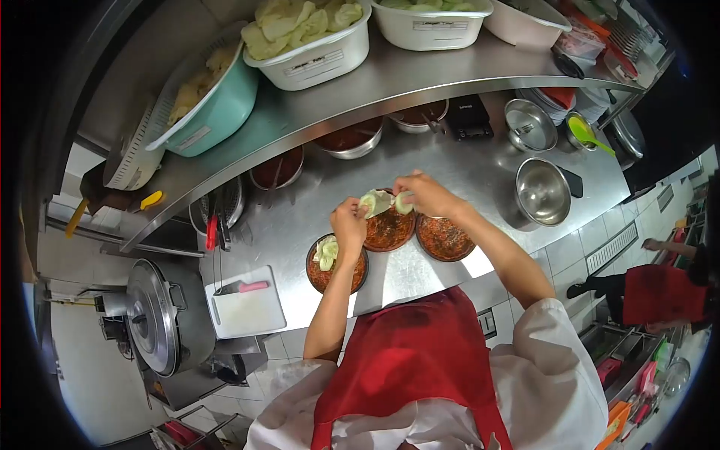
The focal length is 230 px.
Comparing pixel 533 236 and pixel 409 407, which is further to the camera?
pixel 533 236

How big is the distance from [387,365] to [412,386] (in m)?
0.06

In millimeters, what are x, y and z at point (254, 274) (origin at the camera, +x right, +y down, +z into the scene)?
(-375, 150, 652)

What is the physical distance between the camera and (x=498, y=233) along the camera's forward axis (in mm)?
361

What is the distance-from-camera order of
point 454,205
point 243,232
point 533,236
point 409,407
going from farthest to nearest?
point 243,232
point 533,236
point 454,205
point 409,407

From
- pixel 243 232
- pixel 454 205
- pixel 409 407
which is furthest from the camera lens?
pixel 243 232

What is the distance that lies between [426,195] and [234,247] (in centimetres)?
65.5

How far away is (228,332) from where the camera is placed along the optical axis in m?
0.65

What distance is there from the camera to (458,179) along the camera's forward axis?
636mm

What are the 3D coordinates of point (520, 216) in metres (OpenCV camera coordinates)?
(0.468, -0.034, 0.623)

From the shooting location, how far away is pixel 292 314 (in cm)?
62.3

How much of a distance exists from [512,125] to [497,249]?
492mm

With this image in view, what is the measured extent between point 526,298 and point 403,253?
1.125ft

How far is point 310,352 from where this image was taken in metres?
0.38

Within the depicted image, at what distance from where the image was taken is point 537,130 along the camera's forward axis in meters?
0.59

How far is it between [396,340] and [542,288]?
10.71 inches

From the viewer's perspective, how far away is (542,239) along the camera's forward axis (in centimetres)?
56.0

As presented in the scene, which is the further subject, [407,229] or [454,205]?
[407,229]

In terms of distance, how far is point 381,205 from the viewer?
620mm

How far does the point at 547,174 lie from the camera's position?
0.51 metres

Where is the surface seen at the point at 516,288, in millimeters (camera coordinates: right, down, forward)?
(250, 106, 336)

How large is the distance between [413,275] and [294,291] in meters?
0.34
